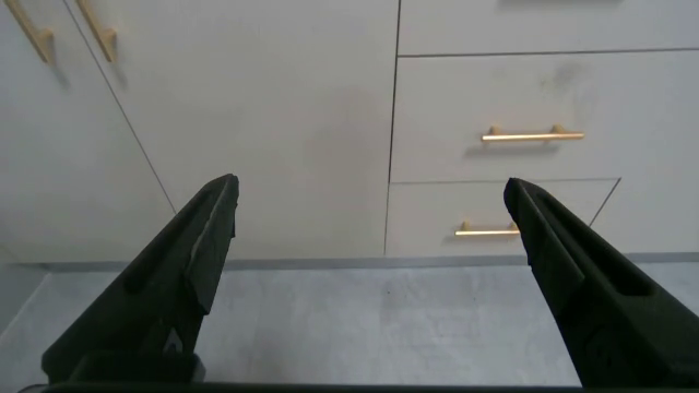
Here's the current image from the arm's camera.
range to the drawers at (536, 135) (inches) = 22
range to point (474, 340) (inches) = 29
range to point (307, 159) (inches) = 24
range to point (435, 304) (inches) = 32
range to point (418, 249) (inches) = 32
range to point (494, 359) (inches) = 28
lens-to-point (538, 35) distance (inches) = 18
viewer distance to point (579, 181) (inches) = 26
